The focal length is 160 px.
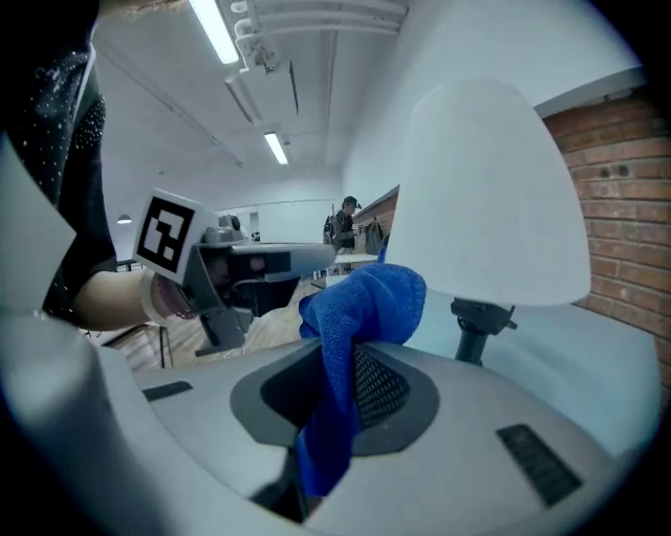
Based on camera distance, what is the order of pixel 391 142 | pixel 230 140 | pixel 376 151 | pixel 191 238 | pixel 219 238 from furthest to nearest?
pixel 230 140 > pixel 376 151 > pixel 391 142 > pixel 219 238 > pixel 191 238

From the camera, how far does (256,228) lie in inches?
171.54

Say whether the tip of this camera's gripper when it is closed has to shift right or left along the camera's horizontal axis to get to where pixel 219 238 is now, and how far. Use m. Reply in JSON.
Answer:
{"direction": "left", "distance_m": 0.101}

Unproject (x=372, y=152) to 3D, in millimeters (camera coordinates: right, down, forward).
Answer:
(431, -1364, 1703)

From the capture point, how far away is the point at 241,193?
4.04 metres

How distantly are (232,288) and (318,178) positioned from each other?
190.00 inches

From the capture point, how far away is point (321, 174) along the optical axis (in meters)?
4.23

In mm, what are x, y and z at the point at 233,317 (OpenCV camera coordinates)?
(-104, 55, 136)

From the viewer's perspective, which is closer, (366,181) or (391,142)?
(391,142)

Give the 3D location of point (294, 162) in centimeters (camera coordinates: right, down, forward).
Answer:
(-119.6, -273.9, 384.1)

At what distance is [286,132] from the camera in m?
2.52

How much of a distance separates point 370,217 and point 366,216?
0.24m

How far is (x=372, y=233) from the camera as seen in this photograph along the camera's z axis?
6.679 feet

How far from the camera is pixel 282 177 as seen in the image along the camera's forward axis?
4.12 metres

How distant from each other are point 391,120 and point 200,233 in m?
1.73

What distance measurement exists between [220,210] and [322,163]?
3.35m

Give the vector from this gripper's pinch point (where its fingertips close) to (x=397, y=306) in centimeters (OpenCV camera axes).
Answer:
(4.7, -2.4, -0.6)

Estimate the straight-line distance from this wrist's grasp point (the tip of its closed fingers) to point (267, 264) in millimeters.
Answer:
78

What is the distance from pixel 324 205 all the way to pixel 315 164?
122.6 centimetres

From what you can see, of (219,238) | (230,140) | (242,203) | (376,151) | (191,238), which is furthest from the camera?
(242,203)

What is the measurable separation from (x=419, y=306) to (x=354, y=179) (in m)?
3.04

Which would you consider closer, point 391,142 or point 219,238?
point 219,238

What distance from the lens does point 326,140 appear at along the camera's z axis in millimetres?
2919

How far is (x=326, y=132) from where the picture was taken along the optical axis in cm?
261.0

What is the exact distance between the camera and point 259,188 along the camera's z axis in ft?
13.45

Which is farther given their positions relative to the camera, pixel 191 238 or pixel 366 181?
pixel 366 181
